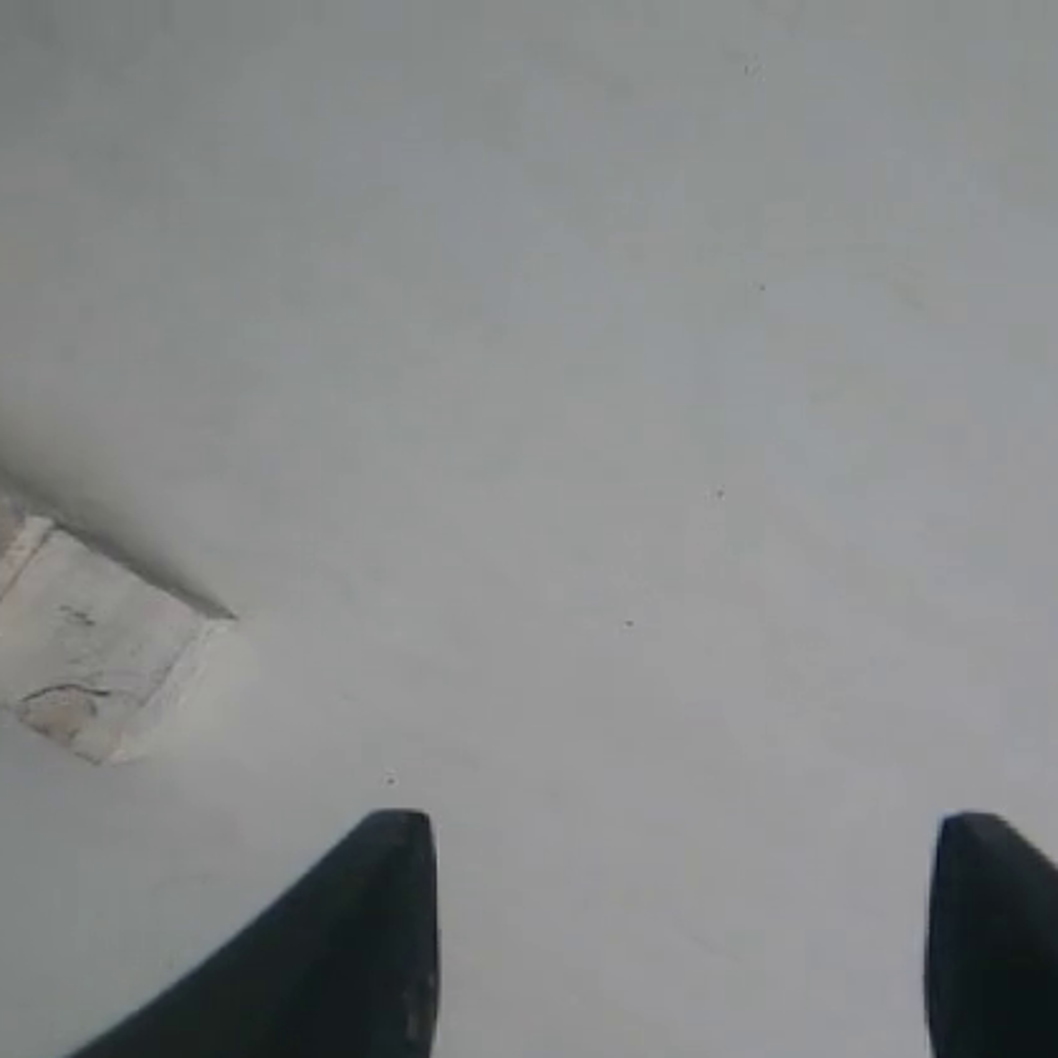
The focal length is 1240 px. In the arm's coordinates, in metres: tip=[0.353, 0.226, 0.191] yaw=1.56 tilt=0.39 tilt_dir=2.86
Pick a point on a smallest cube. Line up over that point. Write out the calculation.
Smallest cube: at (92, 647)
Where the gripper would land: (577, 692)
Offset right in the picture ≈ -0.108 m
Offset up in the picture ≈ 0.014 m
Picture right, in the arm's axes = (cos(yaw), sin(yaw)) = (cos(1.56), sin(1.56)) = (0.011, 1.000)
Picture up, in the arm's axes = (-sin(yaw), cos(yaw)) = (-1.000, 0.011)
Move = offset right * picture right + offset up * picture up = -0.108 * (0.011, 1.000) + 0.014 * (-1.000, 0.011) = (-0.015, -0.108) m
New position = tip + move = (0.353, 0.226) + (-0.015, -0.108) = (0.338, 0.118) m
Distance to move = sqrt((-0.015)^2 + (-0.108)^2) = 0.109 m
Lined up before moving (within 0.02 m)? 0.109 >= 0.02, so no
